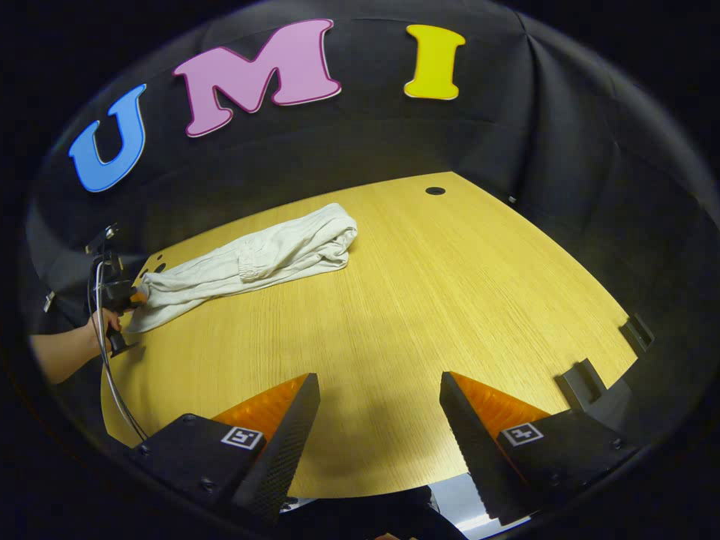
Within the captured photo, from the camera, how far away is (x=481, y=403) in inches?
3.62

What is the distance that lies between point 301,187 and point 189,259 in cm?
38.8

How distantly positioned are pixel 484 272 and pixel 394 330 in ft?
0.612

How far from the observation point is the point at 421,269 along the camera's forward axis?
38.6cm

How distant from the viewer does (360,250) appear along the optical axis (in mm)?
453

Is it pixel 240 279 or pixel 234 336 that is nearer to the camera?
pixel 234 336

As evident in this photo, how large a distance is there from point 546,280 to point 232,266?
60.3 centimetres

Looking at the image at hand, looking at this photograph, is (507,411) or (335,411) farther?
(335,411)

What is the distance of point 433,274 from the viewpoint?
0.372m

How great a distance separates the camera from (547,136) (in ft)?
1.553

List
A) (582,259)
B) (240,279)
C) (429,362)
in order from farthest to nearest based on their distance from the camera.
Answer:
1. (582,259)
2. (240,279)
3. (429,362)

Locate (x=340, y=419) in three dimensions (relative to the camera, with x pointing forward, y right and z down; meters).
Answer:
(0.222, -0.025, 0.190)

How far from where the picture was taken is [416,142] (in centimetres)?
57.9

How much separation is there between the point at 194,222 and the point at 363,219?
20.23 inches

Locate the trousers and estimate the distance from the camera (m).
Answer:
(247,258), 0.436 m

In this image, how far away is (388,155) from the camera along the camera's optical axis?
602mm

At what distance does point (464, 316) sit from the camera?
0.302 meters

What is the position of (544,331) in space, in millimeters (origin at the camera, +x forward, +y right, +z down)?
(252, 254, 95)
